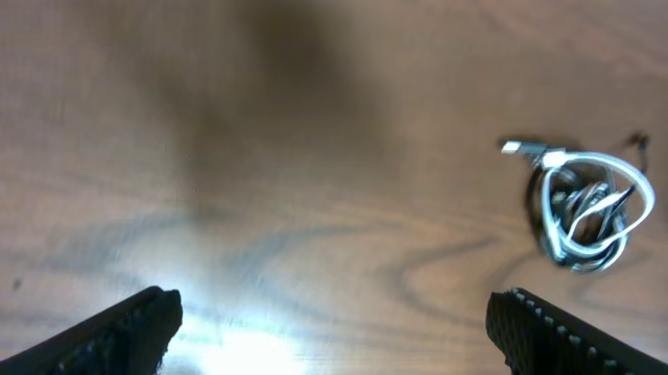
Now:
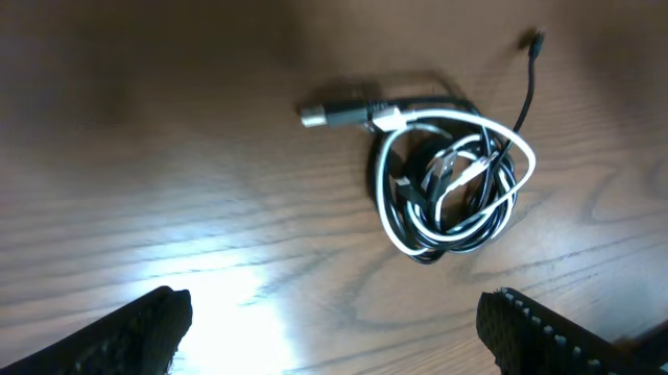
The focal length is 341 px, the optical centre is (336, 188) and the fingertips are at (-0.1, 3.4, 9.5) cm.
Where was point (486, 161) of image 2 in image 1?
[615, 198]
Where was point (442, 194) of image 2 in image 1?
[579, 216]
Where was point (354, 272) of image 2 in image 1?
[505, 260]
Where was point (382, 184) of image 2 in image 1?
[547, 195]
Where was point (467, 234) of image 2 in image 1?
[591, 253]
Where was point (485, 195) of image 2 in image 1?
[604, 231]
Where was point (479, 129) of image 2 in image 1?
[609, 179]
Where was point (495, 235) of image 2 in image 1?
[604, 269]
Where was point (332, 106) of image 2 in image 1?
[525, 140]
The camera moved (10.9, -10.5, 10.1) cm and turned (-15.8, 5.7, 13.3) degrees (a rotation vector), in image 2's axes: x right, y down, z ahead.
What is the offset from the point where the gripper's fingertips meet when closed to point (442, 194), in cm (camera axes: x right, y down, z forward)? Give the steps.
Match in image 1: (579, 216)
Lens distortion: small
Without the rotation = (579, 216) rotated by (15.8, -5.7, -13.3) degrees = (528, 71)
Shift in y = 71 - 194 = -123 px
Pixels from centre = 71 - 188 = -117 px
Depth = (focal length * move down - pixels from centre * move ahead) / shift = (341 * (-10.5) - (-117) * 10.1) / (-123) = (-3580.5 - (-1181.7)) / (-123) = -2398.8 / (-123) = 19.5 cm
Right of the camera = (x - centre x) * depth / focal length = (442 - 336) * 19.5 / 341 = 6.1 cm
Down from the camera = (y - centre y) * depth / focal length = (194 - 188) * 19.5 / 341 = 0.3 cm
Offset = (right, down, depth) - fingertips = (6.1, 0.3, 19.5) - (-0.1, 3.4, 9.5) = (6.2, -3.1, 10.0) cm
Is that point where the fingertips would close? no
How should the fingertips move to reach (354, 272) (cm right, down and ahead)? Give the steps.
Match in image 1: (505, 260)
Lens distortion: small
Without the rotation = (505, 260) rotated by (15.8, -5.7, -13.3) degrees = (465, 130)
Shift in y = 130 - 272 = -142 px
Pixels from centre = 130 - 188 = -58 px
Depth = (focal length * move down - pixels from centre * move ahead) / shift = (341 * (-10.5) - (-58) * 10.1) / (-142) = (-3580.5 - (-585.8)) / (-142) = -2994.7 / (-142) = 21.1 cm
Right of the camera = (x - centre x) * depth / focal length = (354 - 336) * 21.1 / 341 = 1.1 cm
Down from the camera = (y - centre y) * depth / focal length = (272 - 188) * 21.1 / 341 = 5.2 cm
Offset = (right, down, depth) - fingertips = (1.1, 5.2, 21.1) - (-0.1, 3.4, 9.5) = (1.2, 1.8, 11.6) cm
Is that point where the fingertips would close? no
